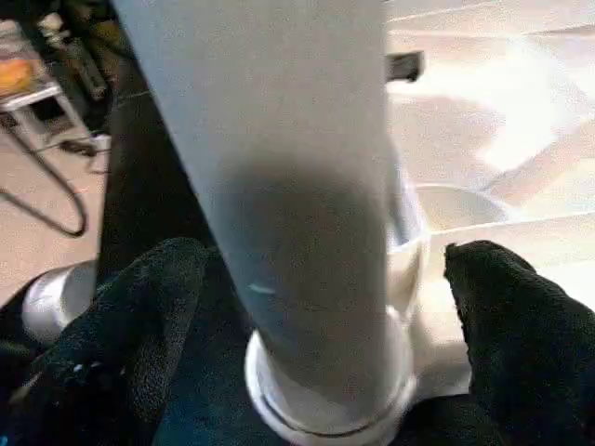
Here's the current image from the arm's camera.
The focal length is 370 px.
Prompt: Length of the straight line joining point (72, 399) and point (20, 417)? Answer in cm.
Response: around 0.7 centimeters

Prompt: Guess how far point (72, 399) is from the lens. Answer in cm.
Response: around 5.5 centimeters

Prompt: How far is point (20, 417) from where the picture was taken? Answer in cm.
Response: around 5.3 centimeters

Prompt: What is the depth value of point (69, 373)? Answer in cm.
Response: around 5.6 centimeters

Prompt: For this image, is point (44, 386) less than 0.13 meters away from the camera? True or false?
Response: true

